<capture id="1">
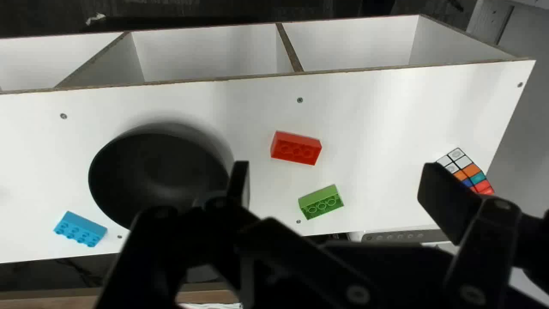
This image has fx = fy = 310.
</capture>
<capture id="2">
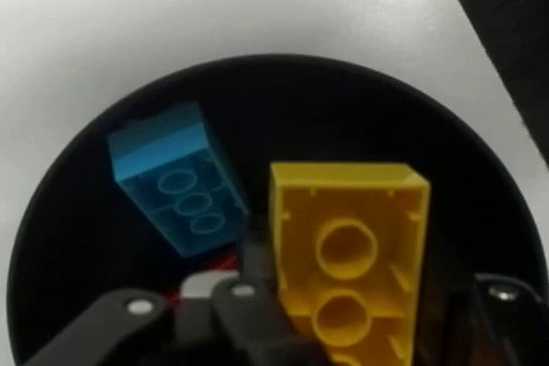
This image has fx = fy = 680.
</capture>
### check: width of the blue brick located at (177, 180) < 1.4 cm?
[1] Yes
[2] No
2

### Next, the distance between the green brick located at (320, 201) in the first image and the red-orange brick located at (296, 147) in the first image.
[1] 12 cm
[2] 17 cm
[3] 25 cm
1

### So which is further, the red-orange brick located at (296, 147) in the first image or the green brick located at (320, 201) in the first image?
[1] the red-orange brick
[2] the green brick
2

